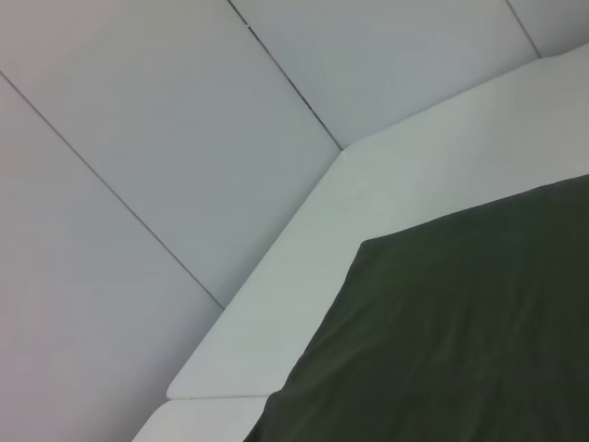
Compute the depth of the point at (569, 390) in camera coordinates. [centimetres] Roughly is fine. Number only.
43
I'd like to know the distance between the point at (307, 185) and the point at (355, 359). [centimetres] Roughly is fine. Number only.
54
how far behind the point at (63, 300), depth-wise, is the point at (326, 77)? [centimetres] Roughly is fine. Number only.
23
